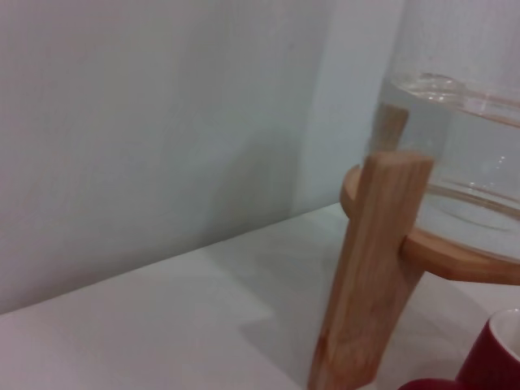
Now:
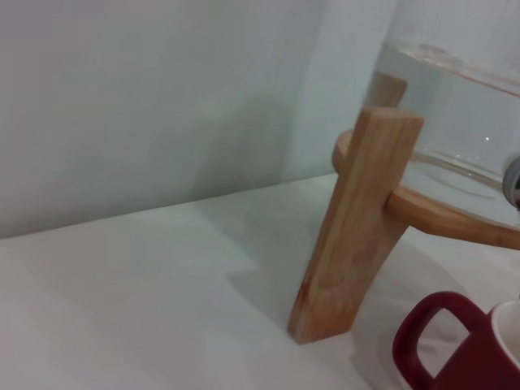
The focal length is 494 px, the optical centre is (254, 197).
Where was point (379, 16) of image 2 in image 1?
[377, 41]
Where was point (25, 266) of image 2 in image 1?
[31, 339]
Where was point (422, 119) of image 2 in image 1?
[431, 161]
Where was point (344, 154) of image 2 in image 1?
[352, 198]
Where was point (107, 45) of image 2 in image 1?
[101, 104]
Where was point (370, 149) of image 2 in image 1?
[377, 197]
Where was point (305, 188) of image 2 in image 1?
[317, 221]
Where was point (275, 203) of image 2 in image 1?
[286, 240]
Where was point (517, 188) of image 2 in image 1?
out of view
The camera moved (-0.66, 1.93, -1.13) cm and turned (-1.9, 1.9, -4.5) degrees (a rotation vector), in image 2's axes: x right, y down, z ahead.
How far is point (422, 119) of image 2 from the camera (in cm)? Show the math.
In image 1: (431, 161)
Lens distortion: small
Corrected for the turn = (431, 161) rotated by (1.9, -1.9, 4.5) degrees = (416, 158)
Shift in y = 158 - 119 = 39 px
Pixels from centre = 158 - 197 = -39 px
Depth = (focal length · move down - pixels from centre · move ahead) / shift = (494 · 1.93 - (-39) · (-1.13)) / 39 = (953.42 - 44.07) / 39 = 909.35 / 39 = 23.3 cm
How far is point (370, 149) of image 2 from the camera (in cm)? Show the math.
In image 1: (377, 197)
Lens distortion: small
Corrected for the turn = (377, 197) rotated by (1.9, -1.9, 4.5) degrees = (360, 190)
Shift in y = 190 - 149 = 41 px
Pixels from centre = 190 - 197 = -7 px
Depth = (focal length · move down - pixels from centre · move ahead) / shift = (494 · 1.93 - (-7) · (-1.13)) / 41 = (953.42 - 7.91) / 41 = 945.51 / 41 = 23.1 cm
